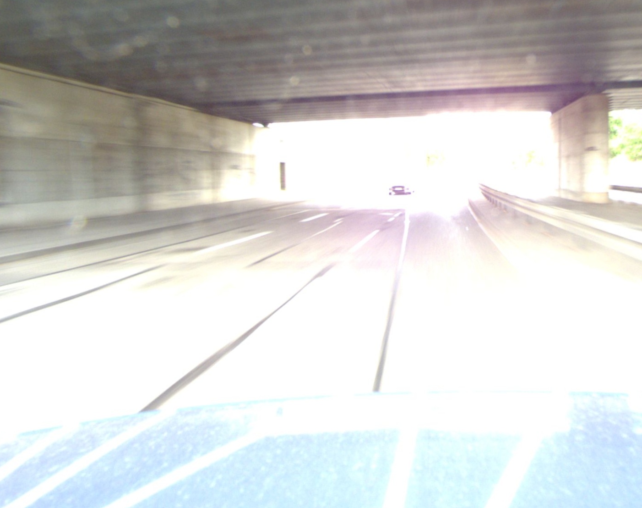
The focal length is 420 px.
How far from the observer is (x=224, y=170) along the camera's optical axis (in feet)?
81.0

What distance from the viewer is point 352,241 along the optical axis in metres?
11.1

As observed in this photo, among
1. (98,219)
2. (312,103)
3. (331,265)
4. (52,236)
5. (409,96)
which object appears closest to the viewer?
(331,265)

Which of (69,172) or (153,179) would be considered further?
(153,179)

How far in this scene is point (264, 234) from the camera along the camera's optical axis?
44.6 feet

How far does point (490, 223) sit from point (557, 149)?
13.0 metres

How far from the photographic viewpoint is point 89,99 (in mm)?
16260

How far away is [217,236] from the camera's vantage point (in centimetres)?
1265

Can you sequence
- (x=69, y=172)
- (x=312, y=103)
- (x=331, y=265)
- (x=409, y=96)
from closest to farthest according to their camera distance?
(x=331, y=265) → (x=69, y=172) → (x=409, y=96) → (x=312, y=103)

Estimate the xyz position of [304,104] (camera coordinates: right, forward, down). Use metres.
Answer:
(-0.77, 21.61, -7.76)

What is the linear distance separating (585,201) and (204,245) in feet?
47.2

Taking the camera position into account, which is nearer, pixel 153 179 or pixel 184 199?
pixel 153 179

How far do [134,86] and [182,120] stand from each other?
3.53 m

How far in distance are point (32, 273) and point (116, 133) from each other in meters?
9.70

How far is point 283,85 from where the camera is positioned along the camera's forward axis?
54.5 ft

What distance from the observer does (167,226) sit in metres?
15.6

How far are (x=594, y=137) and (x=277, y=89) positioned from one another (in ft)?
44.5

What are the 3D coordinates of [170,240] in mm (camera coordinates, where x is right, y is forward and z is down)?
(-4059, 13353, -500)

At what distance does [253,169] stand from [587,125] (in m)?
19.9

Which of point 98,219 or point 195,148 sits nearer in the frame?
point 98,219

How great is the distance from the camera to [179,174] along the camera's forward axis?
2111 centimetres

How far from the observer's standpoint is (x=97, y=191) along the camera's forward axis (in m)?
17.1

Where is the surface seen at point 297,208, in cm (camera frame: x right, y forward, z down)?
(-102, 2275, -243)
